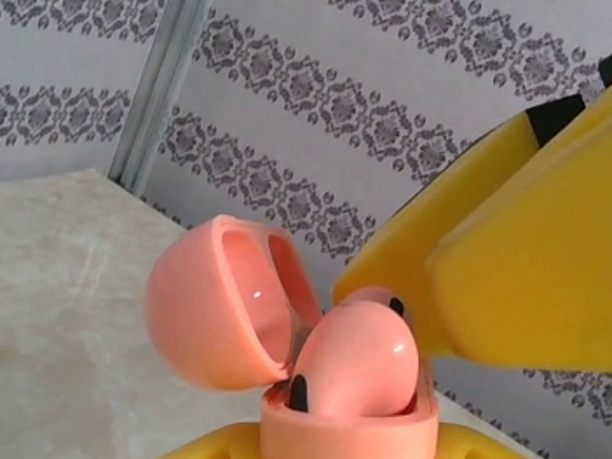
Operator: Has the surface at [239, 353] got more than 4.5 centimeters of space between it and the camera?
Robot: Yes.
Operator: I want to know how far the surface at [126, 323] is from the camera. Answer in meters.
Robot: 0.606 meters.
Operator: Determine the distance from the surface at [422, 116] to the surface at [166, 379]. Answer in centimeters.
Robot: 40.1 centimeters.
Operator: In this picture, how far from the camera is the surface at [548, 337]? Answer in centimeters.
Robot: 7.9 centimeters.
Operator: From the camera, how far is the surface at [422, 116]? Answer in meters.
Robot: 0.761 meters.
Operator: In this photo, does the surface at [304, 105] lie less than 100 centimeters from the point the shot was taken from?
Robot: Yes.
